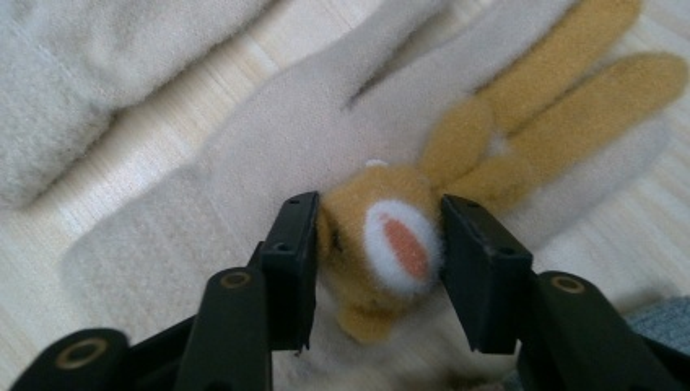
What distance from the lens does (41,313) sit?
119 mm

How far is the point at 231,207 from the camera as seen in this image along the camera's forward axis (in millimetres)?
105

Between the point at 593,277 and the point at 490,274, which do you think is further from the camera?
the point at 593,277

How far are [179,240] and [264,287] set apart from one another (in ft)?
0.225

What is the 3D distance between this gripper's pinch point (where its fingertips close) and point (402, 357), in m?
0.045

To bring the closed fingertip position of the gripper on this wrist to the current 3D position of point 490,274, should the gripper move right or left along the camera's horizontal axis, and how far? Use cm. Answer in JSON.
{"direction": "right", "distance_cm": 1.9}

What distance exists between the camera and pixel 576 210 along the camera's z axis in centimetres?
11.7

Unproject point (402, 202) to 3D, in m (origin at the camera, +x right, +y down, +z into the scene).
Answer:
(0.015, 0.002, 0.087)

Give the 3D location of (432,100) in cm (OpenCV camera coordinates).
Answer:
(2.6, -2.9, 10.6)

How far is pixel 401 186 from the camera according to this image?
89 millimetres

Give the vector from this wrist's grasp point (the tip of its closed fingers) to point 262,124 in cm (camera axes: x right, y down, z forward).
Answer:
(-3.7, -3.3, 1.0)

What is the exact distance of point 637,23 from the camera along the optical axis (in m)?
0.124

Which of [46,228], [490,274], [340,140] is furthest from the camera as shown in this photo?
[46,228]

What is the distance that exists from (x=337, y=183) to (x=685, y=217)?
0.116 m

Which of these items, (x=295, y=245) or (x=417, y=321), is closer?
(x=295, y=245)

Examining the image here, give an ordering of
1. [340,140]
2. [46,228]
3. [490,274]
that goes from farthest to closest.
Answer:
[46,228], [340,140], [490,274]

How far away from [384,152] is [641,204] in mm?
91

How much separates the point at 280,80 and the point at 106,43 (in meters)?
0.067

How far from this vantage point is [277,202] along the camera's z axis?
4.04 inches

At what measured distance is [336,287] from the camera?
0.096m

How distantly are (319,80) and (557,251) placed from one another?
97mm

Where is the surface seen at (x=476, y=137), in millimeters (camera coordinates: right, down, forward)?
(42, -19, 113)

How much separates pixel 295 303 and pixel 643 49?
0.477 feet

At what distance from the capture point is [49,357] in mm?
51

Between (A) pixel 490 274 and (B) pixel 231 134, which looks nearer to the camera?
(A) pixel 490 274

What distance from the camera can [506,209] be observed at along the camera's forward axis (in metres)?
0.108

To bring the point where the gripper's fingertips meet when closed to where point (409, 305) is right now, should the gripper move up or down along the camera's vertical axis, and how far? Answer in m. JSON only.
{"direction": "down", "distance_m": 0.026}
